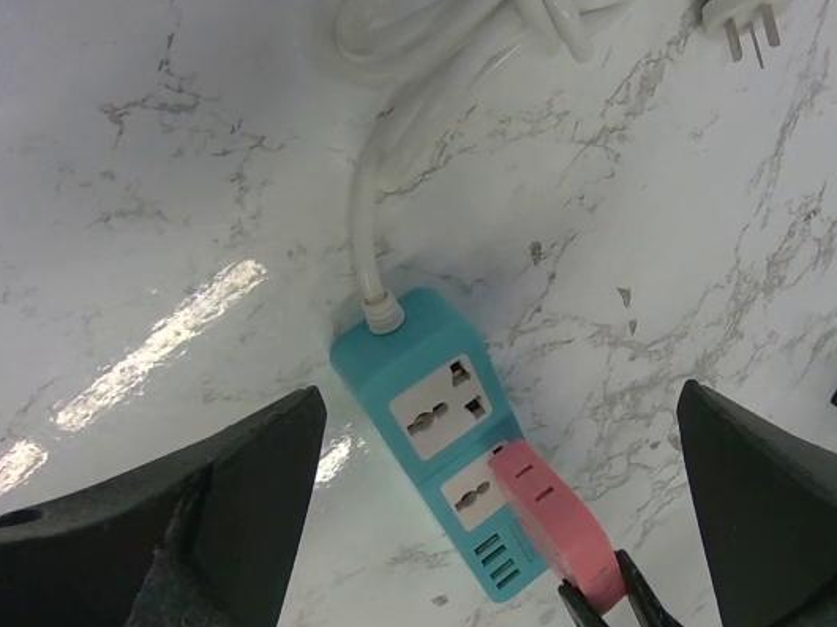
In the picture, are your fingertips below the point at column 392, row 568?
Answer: No
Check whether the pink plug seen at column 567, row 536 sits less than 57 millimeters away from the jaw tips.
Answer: No
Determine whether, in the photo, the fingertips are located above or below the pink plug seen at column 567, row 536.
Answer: Above
